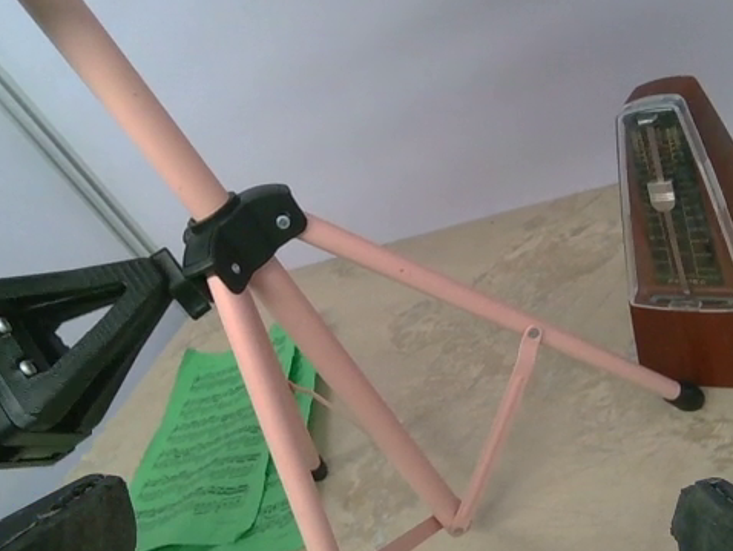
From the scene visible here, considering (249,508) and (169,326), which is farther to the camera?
(169,326)

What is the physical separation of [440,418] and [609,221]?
0.909ft

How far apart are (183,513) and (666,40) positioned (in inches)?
25.27

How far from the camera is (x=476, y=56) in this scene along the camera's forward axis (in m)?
0.626

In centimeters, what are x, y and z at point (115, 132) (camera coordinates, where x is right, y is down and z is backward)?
(-35.3, -20.0, -87.3)

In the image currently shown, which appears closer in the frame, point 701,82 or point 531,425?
point 531,425

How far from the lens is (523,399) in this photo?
48.1cm

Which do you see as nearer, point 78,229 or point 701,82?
point 701,82

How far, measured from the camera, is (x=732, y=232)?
345 mm

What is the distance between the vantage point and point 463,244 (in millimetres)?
727

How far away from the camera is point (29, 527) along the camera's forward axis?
74mm

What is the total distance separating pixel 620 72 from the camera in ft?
1.928

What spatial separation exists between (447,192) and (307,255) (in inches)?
10.04

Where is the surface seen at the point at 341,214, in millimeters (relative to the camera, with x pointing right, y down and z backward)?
(-34, -83, -829)

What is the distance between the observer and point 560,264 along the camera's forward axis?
23.60 inches

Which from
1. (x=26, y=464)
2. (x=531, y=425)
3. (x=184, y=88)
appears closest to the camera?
(x=26, y=464)

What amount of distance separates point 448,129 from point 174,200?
1.480 ft

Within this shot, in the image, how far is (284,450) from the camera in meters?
0.254

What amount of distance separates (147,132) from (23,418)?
0.392 feet

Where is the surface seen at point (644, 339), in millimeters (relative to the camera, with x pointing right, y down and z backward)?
(200, 46, -418)

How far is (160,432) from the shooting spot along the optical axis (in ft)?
2.422

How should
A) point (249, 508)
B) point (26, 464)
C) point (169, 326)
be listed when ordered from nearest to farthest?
point (26, 464) < point (249, 508) < point (169, 326)

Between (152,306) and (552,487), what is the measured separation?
29.5 cm
